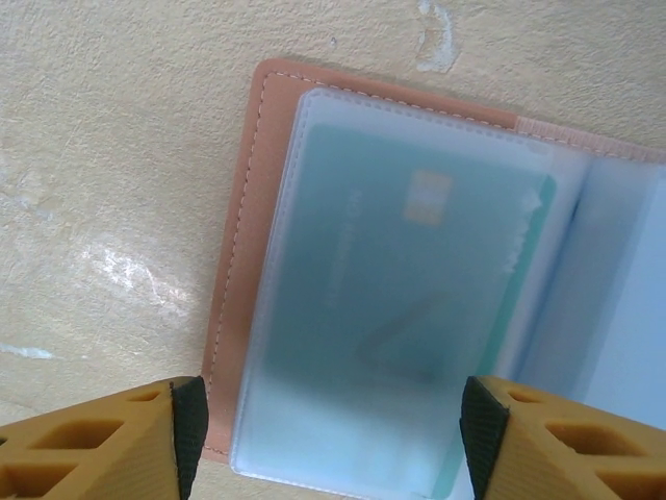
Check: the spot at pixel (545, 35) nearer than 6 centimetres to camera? No
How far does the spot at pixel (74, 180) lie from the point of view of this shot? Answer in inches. 4.0 inches
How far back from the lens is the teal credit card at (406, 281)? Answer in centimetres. 9.4 centimetres
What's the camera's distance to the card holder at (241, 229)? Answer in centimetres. 9.9 centimetres
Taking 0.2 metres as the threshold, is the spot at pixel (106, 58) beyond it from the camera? No
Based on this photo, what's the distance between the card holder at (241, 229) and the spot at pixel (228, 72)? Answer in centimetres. 3.6 centimetres
